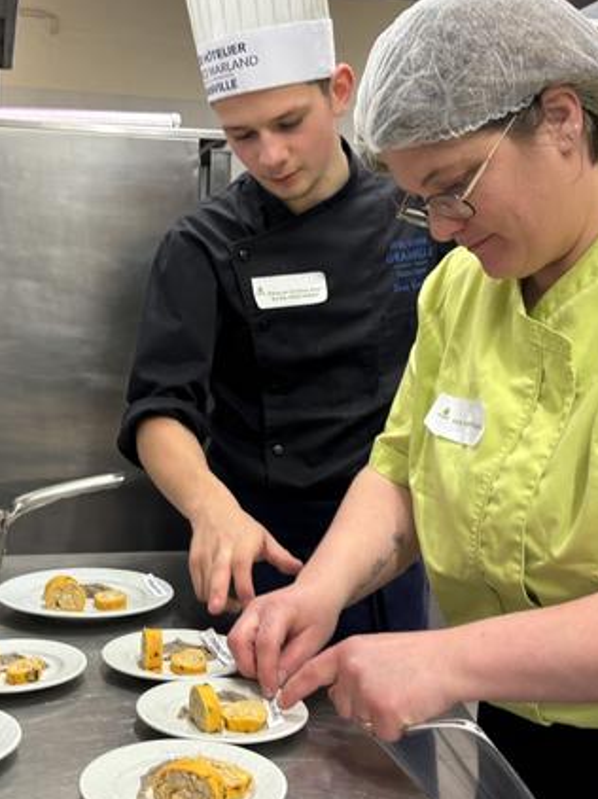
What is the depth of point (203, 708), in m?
1.004
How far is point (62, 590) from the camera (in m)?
1.368
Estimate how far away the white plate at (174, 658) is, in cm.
118.2
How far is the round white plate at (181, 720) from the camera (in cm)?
102.9
